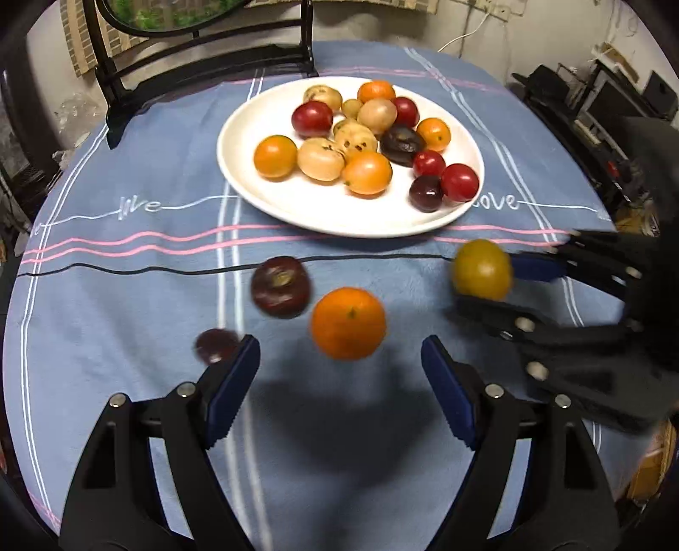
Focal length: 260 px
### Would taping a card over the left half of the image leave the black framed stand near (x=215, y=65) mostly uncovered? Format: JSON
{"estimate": "no"}

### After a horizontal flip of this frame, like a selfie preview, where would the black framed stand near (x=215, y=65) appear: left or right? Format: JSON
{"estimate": "right"}

